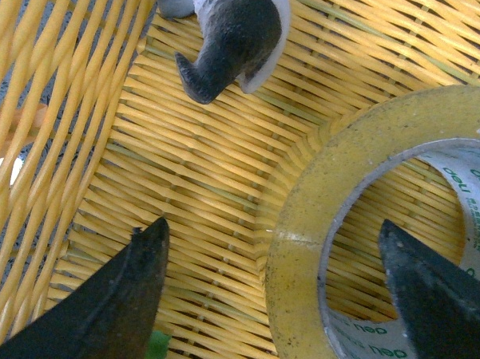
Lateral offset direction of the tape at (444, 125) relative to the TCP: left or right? right
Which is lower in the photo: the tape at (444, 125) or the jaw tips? the jaw tips
